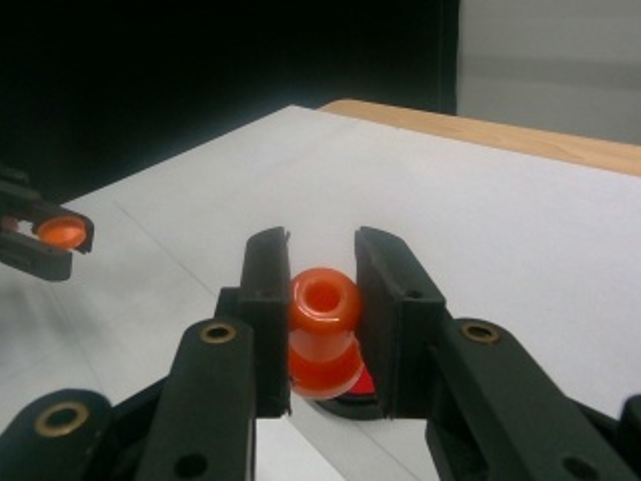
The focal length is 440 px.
In this photo, of the spot at column 93, row 27 and the spot at column 503, row 153, the more distant one is the spot at column 93, row 27.
The z-distance from the camera to the spot at column 625, row 137 is 58.6 inches.
Of the pair the spot at column 343, row 37 and the spot at column 489, row 117, the one farther out is the spot at column 489, row 117.
Between the spot at column 141, row 387 and the spot at column 141, row 159, the one lying at greater depth is the spot at column 141, row 159.
The Euclidean distance from the spot at column 625, row 137 to the spot at column 503, row 153 measures 54.0 inches.
